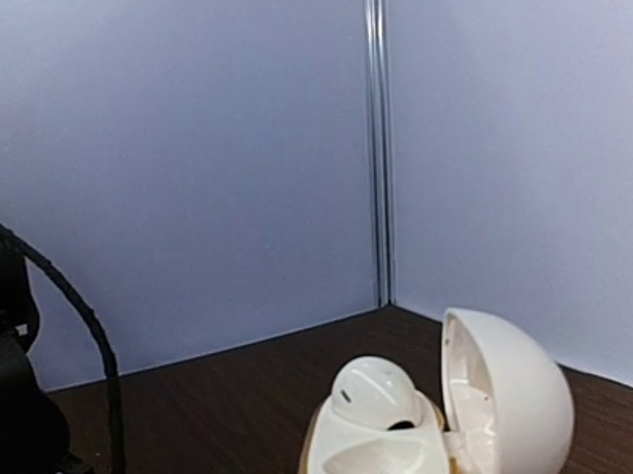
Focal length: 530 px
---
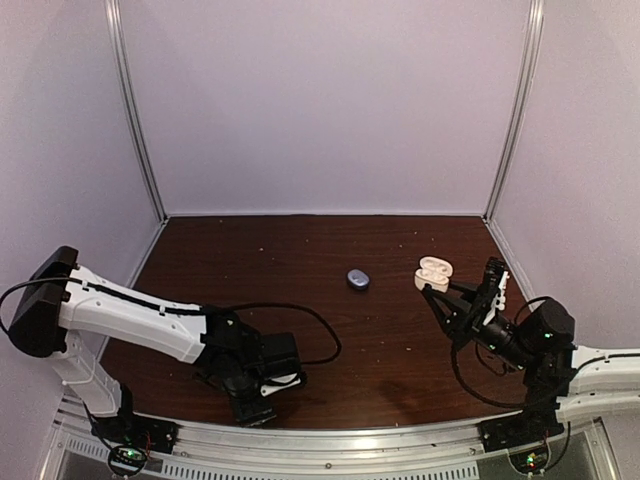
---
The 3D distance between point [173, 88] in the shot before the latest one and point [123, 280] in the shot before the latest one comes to 31 cm.
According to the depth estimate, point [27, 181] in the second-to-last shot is 70 cm from the camera.
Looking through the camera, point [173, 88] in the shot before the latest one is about 80 cm away.
